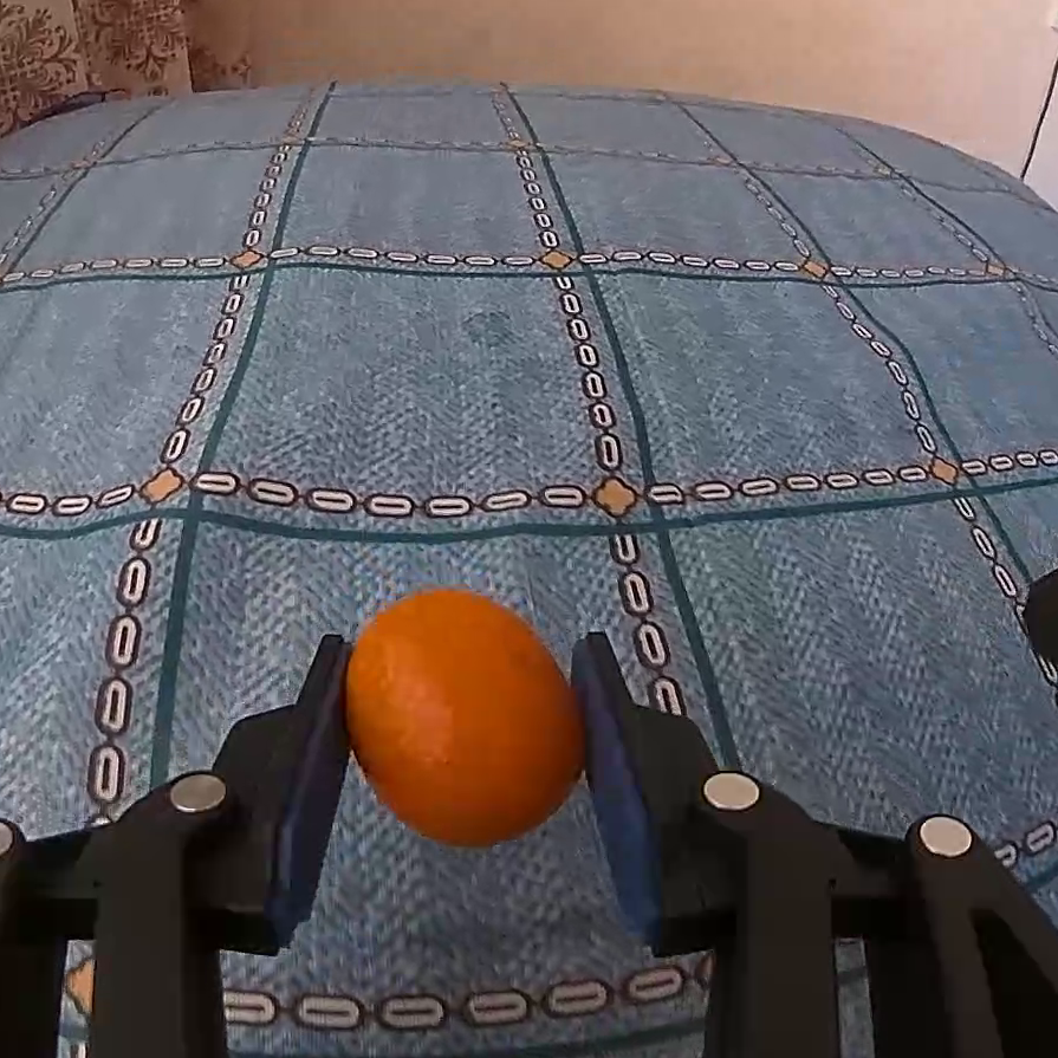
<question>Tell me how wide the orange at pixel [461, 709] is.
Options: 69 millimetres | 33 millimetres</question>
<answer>33 millimetres</answer>
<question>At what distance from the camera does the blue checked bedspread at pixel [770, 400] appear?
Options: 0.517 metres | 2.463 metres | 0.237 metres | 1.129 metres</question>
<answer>0.237 metres</answer>
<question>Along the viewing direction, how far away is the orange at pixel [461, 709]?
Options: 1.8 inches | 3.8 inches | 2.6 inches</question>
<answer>3.8 inches</answer>
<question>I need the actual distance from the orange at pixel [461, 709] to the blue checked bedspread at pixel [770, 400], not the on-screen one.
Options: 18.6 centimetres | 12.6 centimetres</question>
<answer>18.6 centimetres</answer>
